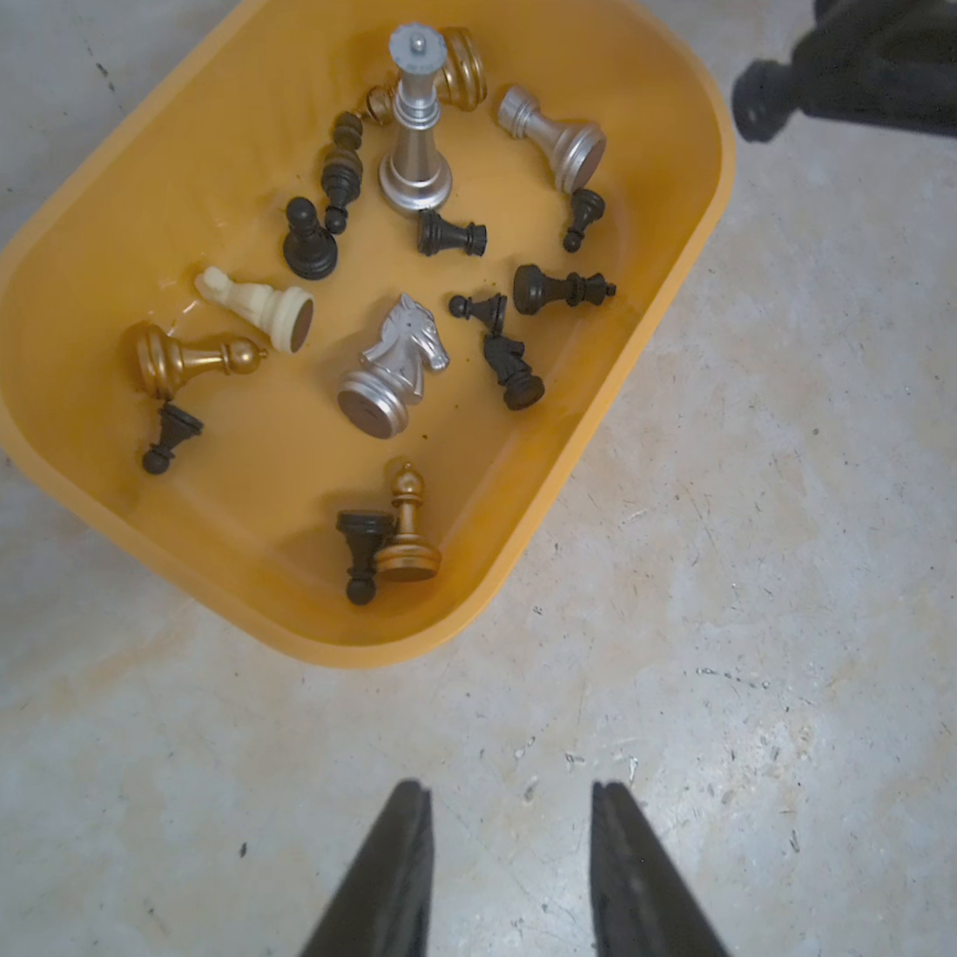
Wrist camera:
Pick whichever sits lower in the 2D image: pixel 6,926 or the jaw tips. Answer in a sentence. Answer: Pixel 6,926 is lower in the 2D image.
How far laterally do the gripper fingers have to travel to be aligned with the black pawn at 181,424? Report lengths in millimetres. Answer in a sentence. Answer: The arm's lateral step to align the jaws with the black pawn at 181,424 is 110 mm to the left.
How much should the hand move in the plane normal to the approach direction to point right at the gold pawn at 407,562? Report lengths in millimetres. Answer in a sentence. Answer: In the tool frame, pointing the fingers straight at the gold pawn at 407,562 calls for a shift of 28 mm to the left and 36 mm down.
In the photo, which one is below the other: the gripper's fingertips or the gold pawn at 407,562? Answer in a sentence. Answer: In the photo, the gripper's fingertips are below the gold pawn at 407,562.
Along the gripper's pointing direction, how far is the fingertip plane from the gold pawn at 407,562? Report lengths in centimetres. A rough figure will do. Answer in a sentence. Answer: The approach depth from the fingertips to the gold pawn at 407,562 is about 11 cm.
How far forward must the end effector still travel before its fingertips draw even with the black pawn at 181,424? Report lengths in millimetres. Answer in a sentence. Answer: For the fingertips to be even with the black pawn at 181,424, the arm must advance 131 mm.
